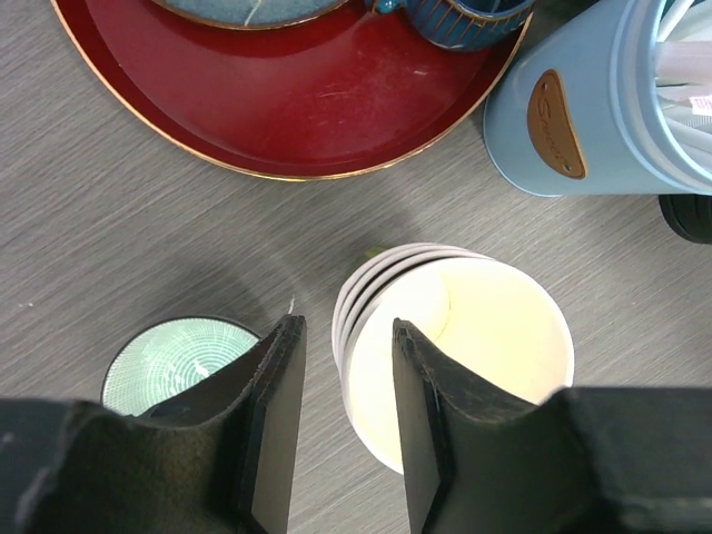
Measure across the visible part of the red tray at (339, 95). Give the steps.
Actual size ≈ 23.1 cm
Edge pixels: (110, 90), (490, 90)
Size in pixels = 490 − 110 = 380 px
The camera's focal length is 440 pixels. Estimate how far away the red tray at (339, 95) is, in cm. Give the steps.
Depth = focal length × actual size ÷ size in pixels = 440 × 23.1 ÷ 380 = 26.7 cm
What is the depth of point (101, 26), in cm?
26.8
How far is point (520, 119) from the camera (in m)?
0.25
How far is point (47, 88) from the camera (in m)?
0.28
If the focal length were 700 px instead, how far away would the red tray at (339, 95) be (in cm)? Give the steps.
Depth = focal length × actual size ÷ size in pixels = 700 × 23.1 ÷ 380 = 42.6 cm
